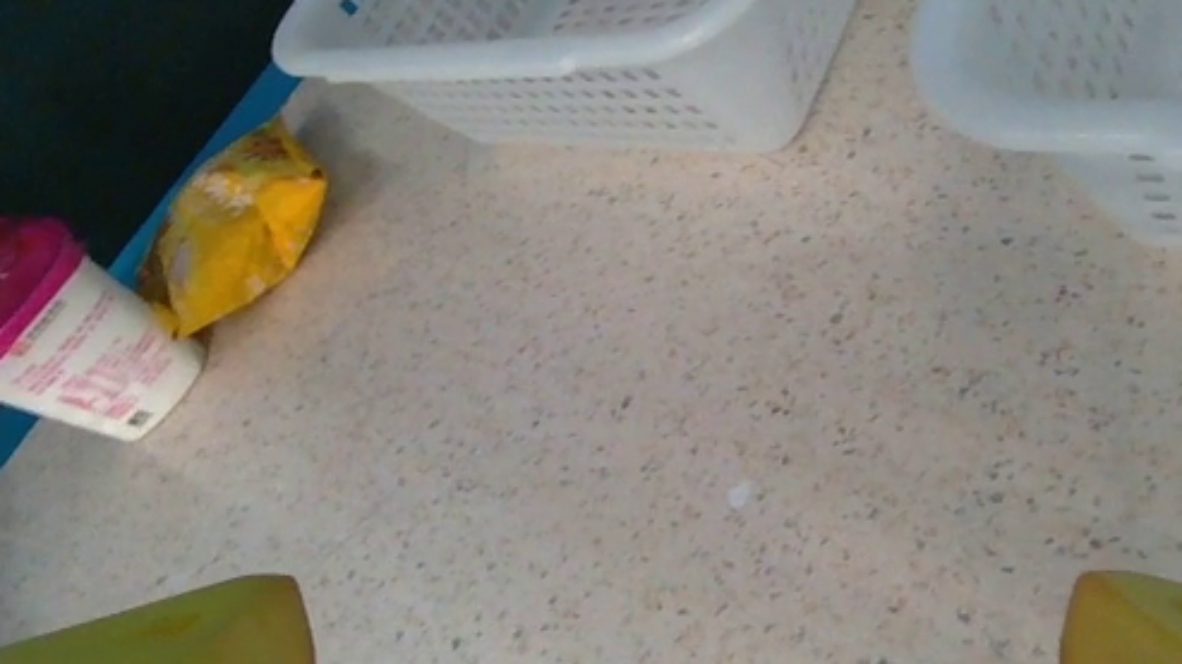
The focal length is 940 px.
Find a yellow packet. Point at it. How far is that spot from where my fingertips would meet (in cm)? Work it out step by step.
Where the fingertips would meet: pixel (683, 624), depth ~ 9.3 cm
Yellow packet: pixel (238, 228), depth ~ 48.6 cm
Forward = object depth - fingertip depth = 48.6 - 9.3 = 39.3 cm
Right of the fingertips ~ -22.6 cm
Down from the fingertips ~ -5.9 cm
Distance = sqrt(forward**2 + right**2 + down**2) = sqrt(39.3**2 + (-22.6)**2 + (-5.9)**2) = 45.7 cm
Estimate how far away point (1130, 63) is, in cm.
31.4
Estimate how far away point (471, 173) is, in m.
0.48
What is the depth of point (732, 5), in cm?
27.9
